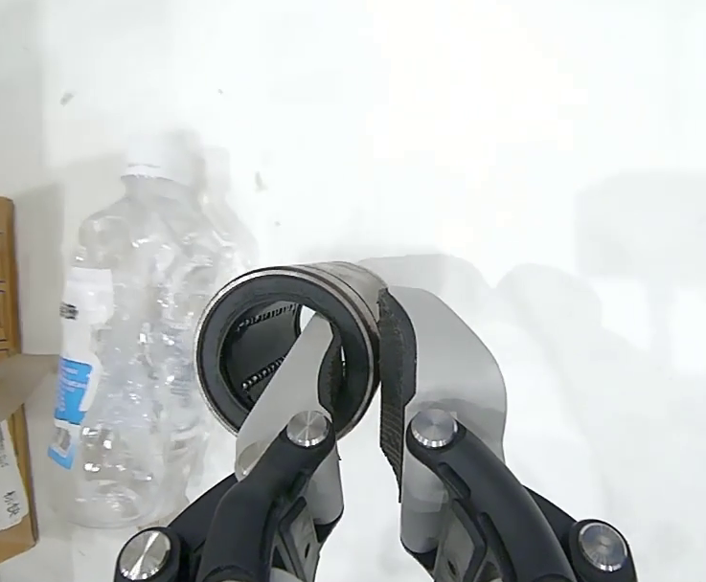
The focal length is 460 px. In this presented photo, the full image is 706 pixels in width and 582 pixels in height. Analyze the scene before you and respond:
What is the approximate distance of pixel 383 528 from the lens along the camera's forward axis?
21.0 centimetres

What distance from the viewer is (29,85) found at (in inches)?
12.51

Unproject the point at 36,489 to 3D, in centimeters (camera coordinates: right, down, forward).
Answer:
(-21.4, 13.5, 32.3)

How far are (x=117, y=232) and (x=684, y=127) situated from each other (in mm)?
239

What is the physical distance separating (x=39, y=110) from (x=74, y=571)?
298 millimetres

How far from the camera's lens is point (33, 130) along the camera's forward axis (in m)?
0.316

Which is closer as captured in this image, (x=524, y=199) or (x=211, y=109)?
(x=524, y=199)

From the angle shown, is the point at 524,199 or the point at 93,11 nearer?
the point at 524,199

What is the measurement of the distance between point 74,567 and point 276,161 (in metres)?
0.290

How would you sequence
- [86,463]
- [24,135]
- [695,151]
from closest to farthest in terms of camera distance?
[695,151], [86,463], [24,135]

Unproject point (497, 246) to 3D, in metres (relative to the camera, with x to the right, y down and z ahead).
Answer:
(0.056, -0.017, 0.186)

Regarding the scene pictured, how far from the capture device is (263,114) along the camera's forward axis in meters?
0.237

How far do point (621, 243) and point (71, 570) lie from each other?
377mm

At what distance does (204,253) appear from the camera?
0.768 feet

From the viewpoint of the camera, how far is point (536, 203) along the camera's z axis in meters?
0.178

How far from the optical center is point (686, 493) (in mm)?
153

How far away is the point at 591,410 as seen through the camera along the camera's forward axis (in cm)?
16.9
